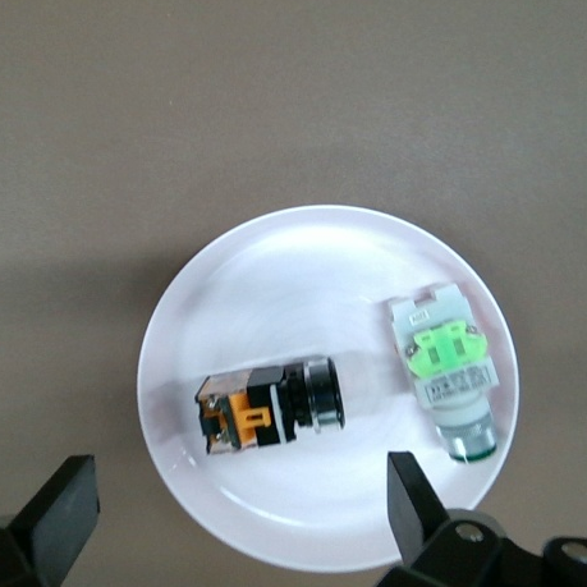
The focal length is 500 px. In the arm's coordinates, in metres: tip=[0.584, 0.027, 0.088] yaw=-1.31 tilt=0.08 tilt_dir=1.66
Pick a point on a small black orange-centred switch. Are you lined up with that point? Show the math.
Small black orange-centred switch: at (269, 407)
Spot straight below the gripper: (258, 400)
Offset right in the picture ~ 0.004 m
Offset up in the picture ~ -0.003 m
Picture right, in the arm's axes = (cos(yaw), sin(yaw)) = (cos(-1.31), sin(-1.31)) = (0.258, -0.966)
Picture up, in the arm's axes = (-sin(yaw), cos(yaw)) = (0.966, 0.258)
Move = offset right * picture right + offset up * picture up = 0.004 * (0.258, -0.966) + (-0.003) * (0.966, 0.258) = (-0.002, -0.005) m
Goal = tip + move = (0.584, 0.027) + (-0.002, -0.005) = (0.582, 0.022) m
Distance to move = sqrt((-0.002)**2 + (-0.005)**2) = 0.005 m
Lined up (within 0.02 m)? 0.005 < 0.02, so yes
